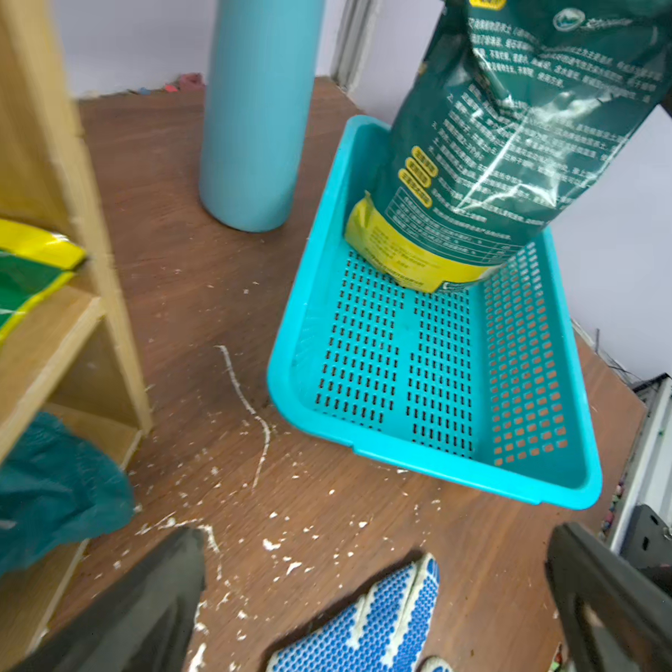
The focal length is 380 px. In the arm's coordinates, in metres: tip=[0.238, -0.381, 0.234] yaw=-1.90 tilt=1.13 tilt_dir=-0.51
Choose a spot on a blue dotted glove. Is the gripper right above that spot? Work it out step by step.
Blue dotted glove: at (374, 638)
Where the gripper would land: (253, 595)
Error right in the picture ≈ 0.084 m
Error up in the picture ≈ -0.022 m
Picture right, in the arm's axes = (cos(yaw), sin(yaw)) = (cos(-1.90), sin(-1.90)) = (-0.323, -0.946)
Picture up, in the arm's axes = (-sin(yaw), cos(yaw)) = (0.946, -0.323)
Move = error right × picture right + error up × picture up = 0.084 × (-0.323, -0.946) + (-0.022) × (0.946, -0.323) = (-0.048, -0.072) m
Goal = tip + move = (0.238, -0.381) + (-0.048, -0.072) = (0.190, -0.453) m
Length of the move = √((-0.048)² + (-0.072)²) = 0.087 m
Lined up (within 0.02 m)? 0.087 ≥ 0.02, so no
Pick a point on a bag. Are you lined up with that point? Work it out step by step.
Bag: at (542, 78)
Where the gripper would land: (253, 595)
Error right in the picture ≈ 0.125 m
Error up in the picture ≈ 0.290 m
Picture right, in the arm's axes = (cos(yaw), sin(yaw)) = (cos(-1.90), sin(-1.90)) = (-0.323, -0.946)
Picture up, in the arm's axes = (-sin(yaw), cos(yaw)) = (0.946, -0.323)
Move = error right × picture right + error up × picture up = 0.125 × (-0.323, -0.946) + 0.290 × (0.946, -0.323) = (0.234, -0.212) m
Goal = tip + move = (0.238, -0.381) + (0.234, -0.212) = (0.472, -0.593) m
Length of the move = √(0.234² + (-0.212)²) = 0.316 m
Lined up (within 0.02 m)? 0.316 ≥ 0.02, so no
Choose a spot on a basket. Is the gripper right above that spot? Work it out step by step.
Basket: at (438, 381)
Where the gripper would land: (253, 595)
Error right in the picture ≈ 0.162 m
Error up in the picture ≈ 0.184 m
Picture right, in the arm's axes = (cos(yaw), sin(yaw)) = (cos(-1.90), sin(-1.90)) = (-0.323, -0.946)
Picture up, in the arm's axes = (-sin(yaw), cos(yaw)) = (0.946, -0.323)
Move = error right × picture right + error up × picture up = 0.162 × (-0.323, -0.946) + 0.184 × (0.946, -0.323) = (0.122, -0.213) m
Goal = tip + move = (0.238, -0.381) + (0.122, -0.213) = (0.360, -0.594) m
Length of the move = √(0.122² + (-0.213)²) = 0.245 m
Lined up (within 0.02 m)? 0.245 ≥ 0.02, so no
